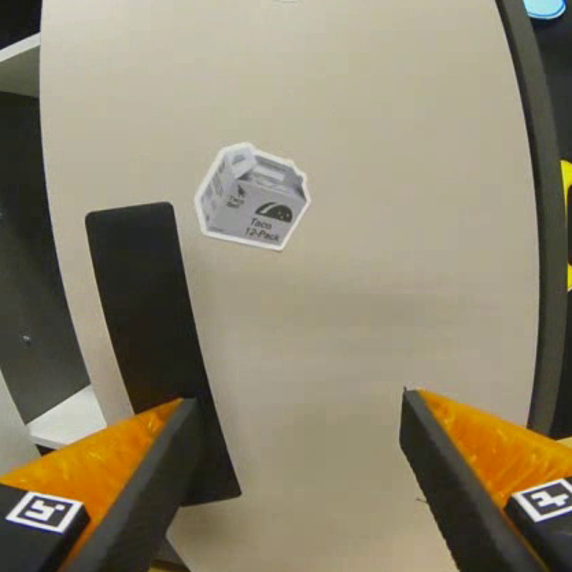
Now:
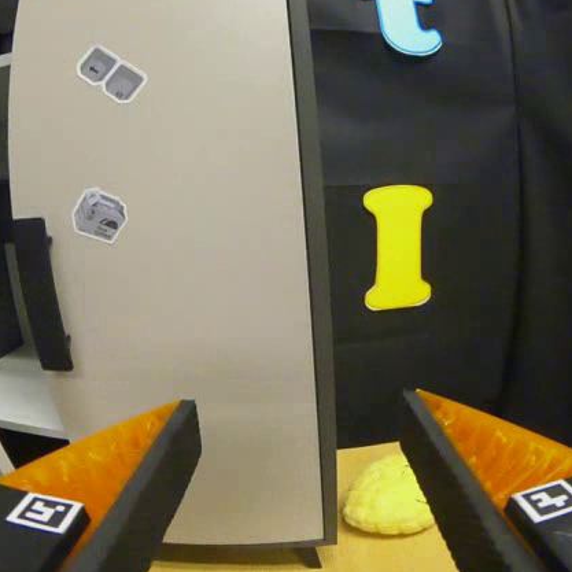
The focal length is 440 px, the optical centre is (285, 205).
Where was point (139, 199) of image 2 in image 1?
[321, 170]
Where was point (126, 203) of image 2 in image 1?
[307, 172]
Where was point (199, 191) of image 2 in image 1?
[406, 155]
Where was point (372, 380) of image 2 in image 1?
hidden
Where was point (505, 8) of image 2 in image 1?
out of view
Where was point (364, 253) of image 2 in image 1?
hidden
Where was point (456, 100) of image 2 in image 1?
out of view
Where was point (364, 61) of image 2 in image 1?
hidden
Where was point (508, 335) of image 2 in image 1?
out of view
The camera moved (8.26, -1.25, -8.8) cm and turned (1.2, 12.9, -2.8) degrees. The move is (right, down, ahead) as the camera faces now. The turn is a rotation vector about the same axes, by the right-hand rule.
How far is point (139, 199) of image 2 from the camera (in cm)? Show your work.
Same point in image 1: (321, 170)
Lens distortion: too large to triangulate
Depth by eye ~ 34.3 cm
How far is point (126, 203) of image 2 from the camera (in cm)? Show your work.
Same point in image 1: (307, 172)
Lens distortion: too large to triangulate
Depth by eye ~ 34.2 cm
